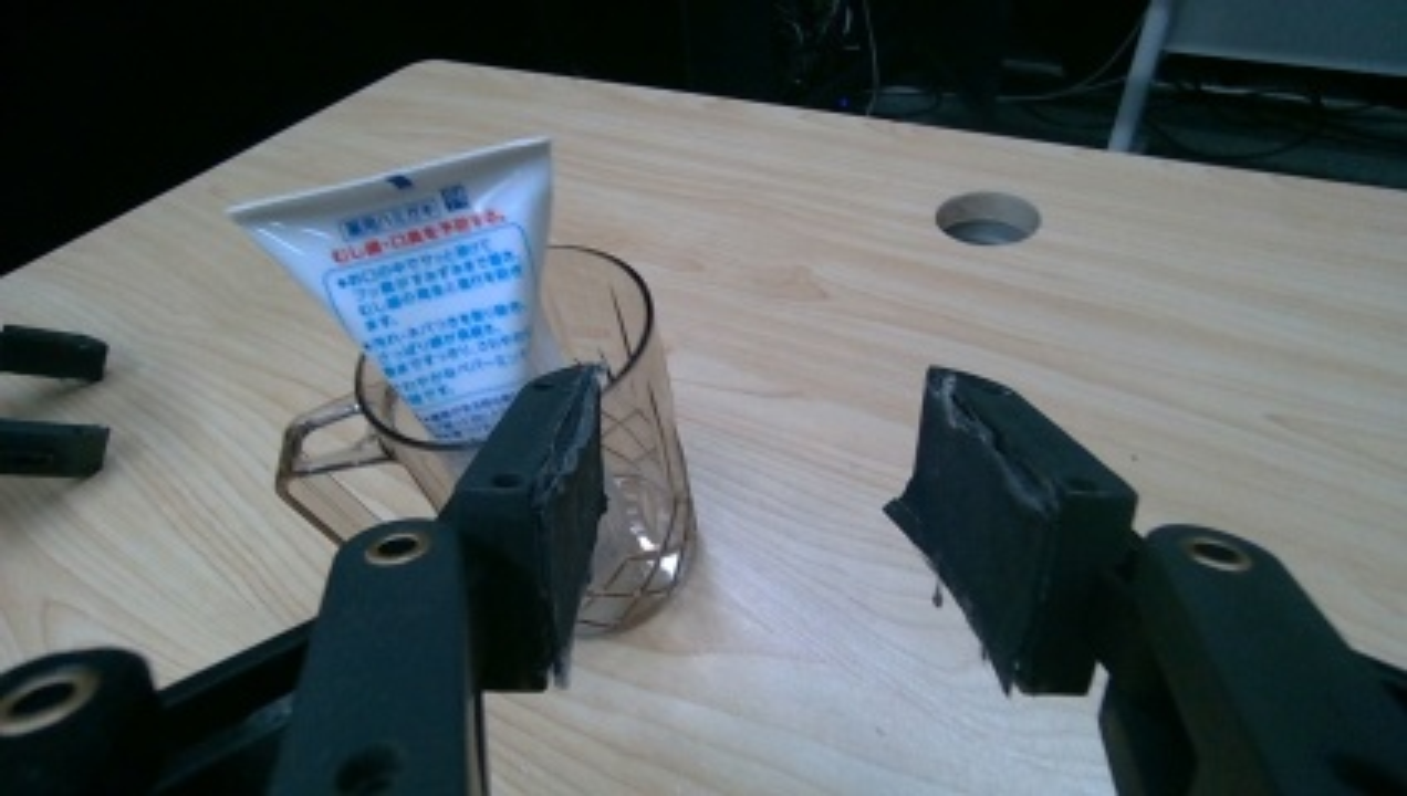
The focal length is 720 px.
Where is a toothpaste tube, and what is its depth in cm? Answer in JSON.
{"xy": [413, 247], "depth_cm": 14.6}
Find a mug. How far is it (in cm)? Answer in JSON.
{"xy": [598, 280], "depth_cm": 21.0}
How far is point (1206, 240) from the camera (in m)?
0.325
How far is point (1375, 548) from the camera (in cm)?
21.5
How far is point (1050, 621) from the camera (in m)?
0.075
